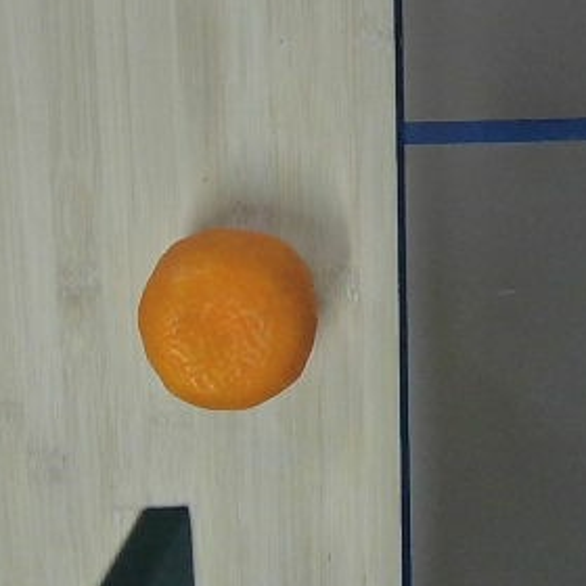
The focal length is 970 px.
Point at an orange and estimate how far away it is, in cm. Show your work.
Location: (229, 319)
Edge pixels: (229, 229), (229, 409)
Apparent size = 409 - 229 = 180 px
Actual size ≈ 6.2 cm
Distance from the camera = focal length · actual size / apparent size = 970 · 6.2 / 180 = 33.4 cm
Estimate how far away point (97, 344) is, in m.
0.39
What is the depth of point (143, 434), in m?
0.40
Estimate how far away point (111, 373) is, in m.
0.40
